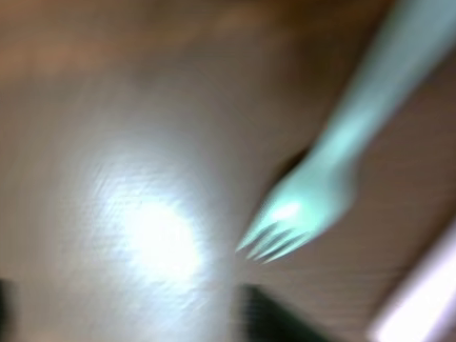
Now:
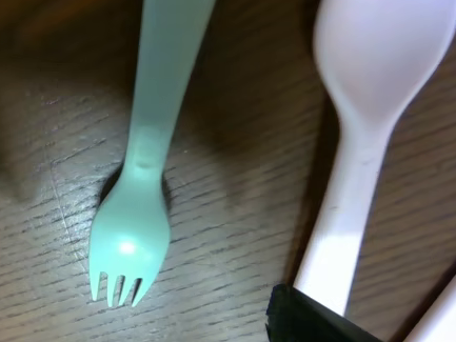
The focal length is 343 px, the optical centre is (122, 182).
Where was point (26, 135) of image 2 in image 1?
[233, 118]
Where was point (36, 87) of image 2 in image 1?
[255, 86]
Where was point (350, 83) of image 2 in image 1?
out of view
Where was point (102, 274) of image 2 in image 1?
[255, 232]
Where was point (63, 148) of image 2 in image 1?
[257, 133]
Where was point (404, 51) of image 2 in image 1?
out of view
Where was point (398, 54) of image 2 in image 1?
out of view
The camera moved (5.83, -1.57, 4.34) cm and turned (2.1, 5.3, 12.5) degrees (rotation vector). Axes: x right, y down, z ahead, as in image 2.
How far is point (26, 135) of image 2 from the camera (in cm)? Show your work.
In image 1: (233, 118)
Lens distortion: small
Corrected for the turn = (233, 118) rotated by (-2.1, -5.3, -12.5) degrees = (184, 114)
Shift in x = 184 - 26 = 158 px
Pixels from centre = 184 - 122 = 62 px
Depth = (focal length * move right - pixels from centre * move ahead) / shift = (343 * 5.83 - 62 * 4.34) / 158 = (1999.69 - 269.08) / 158 = 1730.61 / 158 = 11.0 cm
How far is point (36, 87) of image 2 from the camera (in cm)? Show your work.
In image 1: (255, 86)
Lens distortion: small
Corrected for the turn = (255, 86) rotated by (-2.1, -5.3, -12.5) degrees = (197, 80)
Shift in x = 197 - 36 = 161 px
Pixels from centre = 197 - 122 = 75 px
Depth = (focal length * move right - pixels from centre * move ahead) / shift = (343 * 5.83 - 75 * 4.34) / 161 = (1999.69 - 325.5) / 161 = 1674.19 / 161 = 10.4 cm
